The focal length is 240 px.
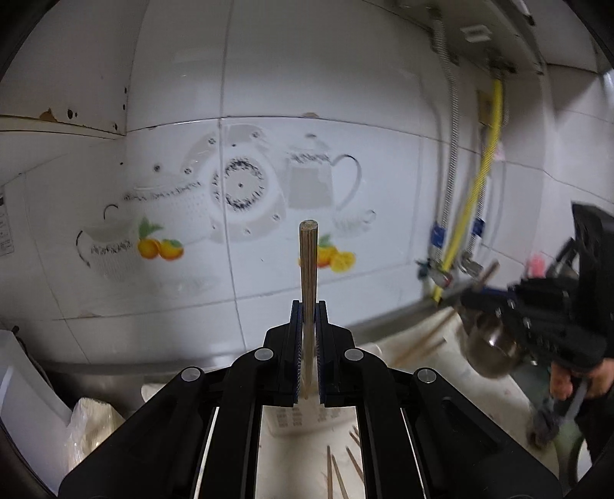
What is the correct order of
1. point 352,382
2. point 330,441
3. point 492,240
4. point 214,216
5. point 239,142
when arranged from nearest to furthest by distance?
point 352,382 → point 239,142 → point 214,216 → point 330,441 → point 492,240

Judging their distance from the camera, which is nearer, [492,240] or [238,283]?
[238,283]

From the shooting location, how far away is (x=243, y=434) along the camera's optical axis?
1.61 inches

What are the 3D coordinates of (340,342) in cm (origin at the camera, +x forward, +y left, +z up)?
(8.3, -1.2, -3.6)

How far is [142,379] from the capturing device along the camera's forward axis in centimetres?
28.0

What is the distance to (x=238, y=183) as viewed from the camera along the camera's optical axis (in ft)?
0.910

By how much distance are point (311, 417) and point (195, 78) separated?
1.603 ft

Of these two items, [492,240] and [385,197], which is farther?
[492,240]

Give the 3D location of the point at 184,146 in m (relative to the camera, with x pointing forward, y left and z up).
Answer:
(0.234, 0.148, 0.121)

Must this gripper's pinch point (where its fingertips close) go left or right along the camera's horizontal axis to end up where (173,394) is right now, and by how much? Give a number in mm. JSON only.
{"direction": "left", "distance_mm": 39}

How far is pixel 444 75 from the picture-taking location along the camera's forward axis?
0.327 meters

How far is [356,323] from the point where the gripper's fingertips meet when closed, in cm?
35.2

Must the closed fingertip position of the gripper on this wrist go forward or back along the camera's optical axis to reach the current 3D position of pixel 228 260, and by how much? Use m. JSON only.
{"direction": "forward", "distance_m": 0.177}

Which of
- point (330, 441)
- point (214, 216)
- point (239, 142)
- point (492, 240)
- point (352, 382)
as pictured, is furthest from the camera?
point (492, 240)

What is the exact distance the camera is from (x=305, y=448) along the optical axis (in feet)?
0.946

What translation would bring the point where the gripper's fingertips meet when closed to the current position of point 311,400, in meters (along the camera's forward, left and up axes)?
(0.133, -0.004, -0.164)

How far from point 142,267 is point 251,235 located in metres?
0.162

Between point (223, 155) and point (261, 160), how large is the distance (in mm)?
49

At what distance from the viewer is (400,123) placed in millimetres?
330

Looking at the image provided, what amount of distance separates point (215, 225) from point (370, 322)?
34.5 centimetres

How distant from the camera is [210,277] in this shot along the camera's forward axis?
0.306 meters

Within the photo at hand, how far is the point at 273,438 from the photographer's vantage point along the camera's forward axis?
30.5 cm

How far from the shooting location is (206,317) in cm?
32.4

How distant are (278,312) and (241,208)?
0.178 m

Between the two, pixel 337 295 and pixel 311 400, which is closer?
pixel 311 400

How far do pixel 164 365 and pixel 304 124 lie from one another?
0.438m

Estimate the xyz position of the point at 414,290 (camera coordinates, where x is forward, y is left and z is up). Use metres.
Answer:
(0.493, -0.238, -0.097)
